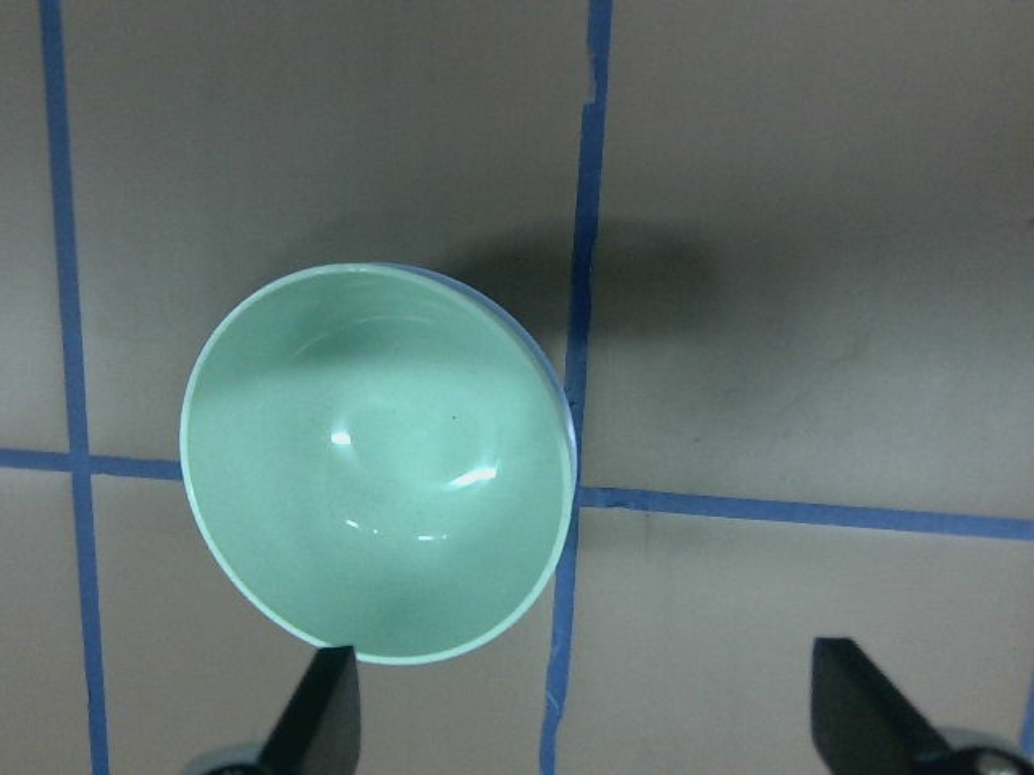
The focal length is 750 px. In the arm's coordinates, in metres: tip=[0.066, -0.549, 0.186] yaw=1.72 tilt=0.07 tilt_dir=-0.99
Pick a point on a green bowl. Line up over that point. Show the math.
Green bowl: at (375, 523)
Going straight down, the gripper lands at: (576, 453)
Gap right in the image ~ -0.092 m
Gap up in the image ~ -0.028 m
Image right, in the arm's axes = (cos(yaw), sin(yaw)) = (cos(1.72), sin(1.72)) = (-0.149, 0.989)
Image up, in the arm's axes = (-sin(yaw), cos(yaw)) = (-0.989, -0.149)
Move = gap right * image right + gap up * image up = -0.092 * (-0.149, 0.989) + (-0.028) * (-0.989, -0.149) = (0.041, -0.087) m
Target = tip + move = (0.066, -0.549) + (0.041, -0.087) = (0.107, -0.636) m
Length of the move = sqrt(0.041**2 + (-0.087)**2) = 0.096 m
Lined up to begin with (within 0.02 m)? 0.096 >= 0.02, so no
